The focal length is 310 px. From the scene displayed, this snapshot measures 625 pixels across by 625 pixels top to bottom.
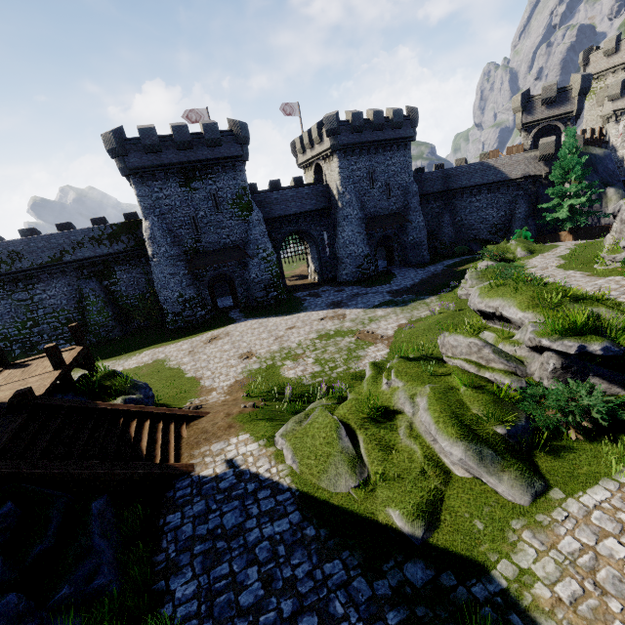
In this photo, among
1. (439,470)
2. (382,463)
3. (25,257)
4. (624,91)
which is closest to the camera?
(439,470)

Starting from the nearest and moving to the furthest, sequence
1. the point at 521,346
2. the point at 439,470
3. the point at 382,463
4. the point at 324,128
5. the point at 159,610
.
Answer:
the point at 159,610 < the point at 439,470 < the point at 382,463 < the point at 521,346 < the point at 324,128

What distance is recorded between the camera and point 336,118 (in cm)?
3112

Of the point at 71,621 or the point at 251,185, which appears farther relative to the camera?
the point at 251,185

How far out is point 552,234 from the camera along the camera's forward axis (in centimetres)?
3159

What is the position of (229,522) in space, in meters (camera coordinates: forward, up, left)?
(6.88, -4.64, 1.82)

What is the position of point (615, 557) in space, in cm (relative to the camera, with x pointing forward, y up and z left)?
(498, -390, -484)

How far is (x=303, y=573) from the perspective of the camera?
568 cm

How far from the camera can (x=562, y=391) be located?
7391 millimetres

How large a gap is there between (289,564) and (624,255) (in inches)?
817

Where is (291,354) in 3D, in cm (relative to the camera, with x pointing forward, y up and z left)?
(1927, -256, 129)

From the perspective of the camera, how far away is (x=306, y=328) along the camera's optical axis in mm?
22953

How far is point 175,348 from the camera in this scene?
23766 millimetres

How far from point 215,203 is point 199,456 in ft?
83.9

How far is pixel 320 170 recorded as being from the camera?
39062 mm

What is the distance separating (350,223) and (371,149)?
27.2 feet

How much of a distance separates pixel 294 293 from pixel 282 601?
3081cm

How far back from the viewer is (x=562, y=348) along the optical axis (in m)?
7.84

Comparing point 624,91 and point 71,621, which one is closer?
point 71,621

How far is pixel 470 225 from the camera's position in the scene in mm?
40719

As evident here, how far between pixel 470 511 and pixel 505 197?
4120 centimetres

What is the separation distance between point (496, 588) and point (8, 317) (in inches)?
1493

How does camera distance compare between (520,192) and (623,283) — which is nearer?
(623,283)
